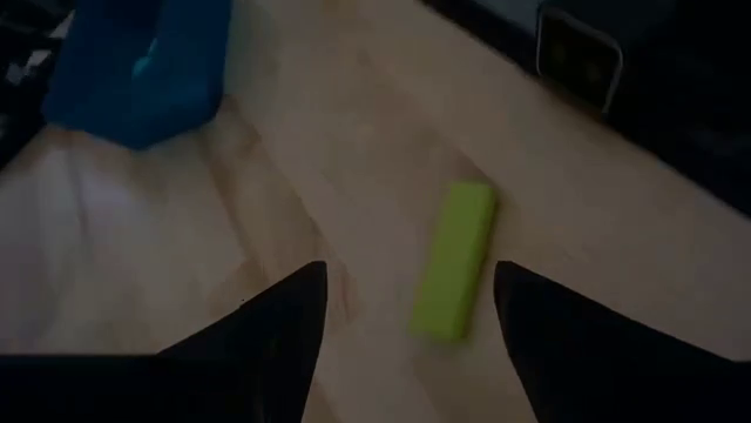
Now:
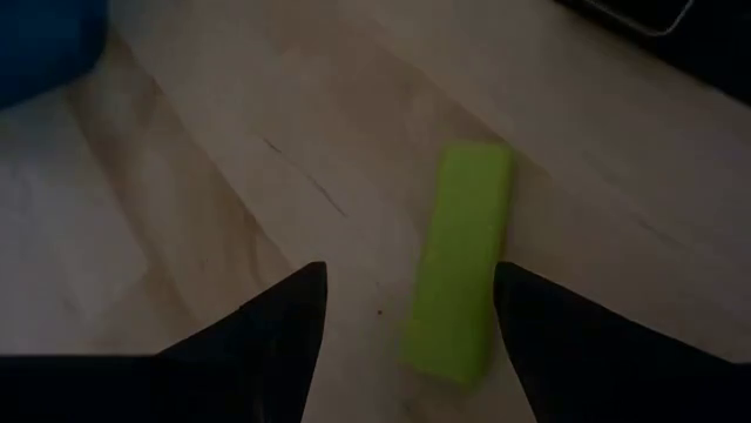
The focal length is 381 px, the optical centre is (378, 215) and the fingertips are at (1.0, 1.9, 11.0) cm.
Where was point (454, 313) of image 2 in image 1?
[446, 296]
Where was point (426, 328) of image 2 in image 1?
[427, 304]
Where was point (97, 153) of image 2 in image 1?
[215, 180]
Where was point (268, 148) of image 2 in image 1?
[332, 184]
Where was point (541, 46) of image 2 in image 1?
[526, 116]
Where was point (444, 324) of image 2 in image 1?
[439, 302]
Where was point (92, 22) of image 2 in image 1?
[214, 87]
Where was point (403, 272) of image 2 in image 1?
[414, 268]
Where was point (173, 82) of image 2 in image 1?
[270, 133]
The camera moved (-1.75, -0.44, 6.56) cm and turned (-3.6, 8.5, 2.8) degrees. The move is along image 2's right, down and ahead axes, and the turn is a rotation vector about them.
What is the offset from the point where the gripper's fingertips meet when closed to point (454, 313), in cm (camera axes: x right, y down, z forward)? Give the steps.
Match in image 1: (446, 296)
Lens distortion: small
With the camera's turn undone = (446, 296) rotated by (3.6, -8.5, -2.8) degrees = (392, 268)
Shift in x = 392 - 454 = -62 px
Pixels from centre = 392 - 378 = 14 px
Depth = (focal length · move right - pixels from centre · move ahead) / shift = (381 · (-1.75) - 14 · 6.56) / (-62) = (-666.75 - 91.84) / (-62) = -758.59 / (-62) = 12.2 cm
Right of the camera = (x - centre x) · depth / focal length = (454 - 378) · 12.2 / 381 = 2.4 cm
Down from the camera = (y - centre y) · depth / focal length = (313 - 215) · 12.2 / 381 = 3.1 cm
Offset = (right, down, depth) - fingertips = (2.4, 3.1, 12.2) - (1.0, 1.9, 11.0) = (1.4, 1.2, 1.2) cm
Between the fingers? maybe
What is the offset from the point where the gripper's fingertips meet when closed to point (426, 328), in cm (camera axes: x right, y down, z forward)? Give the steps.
Match in image 1: (427, 304)
Lens distortion: small
With the camera's turn undone = (427, 304) rotated by (3.6, -8.5, -2.8) degrees = (374, 277)
Shift in x = 374 - 426 = -52 px
Pixels from centre = 374 - 378 = -4 px
Depth = (focal length · move right - pixels from centre · move ahead) / shift = (381 · (-1.75) - (-4) · 6.56) / (-52) = (-666.75 - (-26.24)) / (-52) = -640.51 / (-52) = 12.3 cm
Right of the camera = (x - centre x) · depth / focal length = (426 - 378) · 12.3 / 381 = 1.5 cm
Down from the camera = (y - centre y) · depth / focal length = (328 - 215) · 12.3 / 381 = 3.6 cm
Offset = (right, down, depth) - fingertips = (1.5, 3.6, 12.3) - (1.0, 1.9, 11.0) = (0.5, 1.7, 1.3) cm
Between the fingers? no
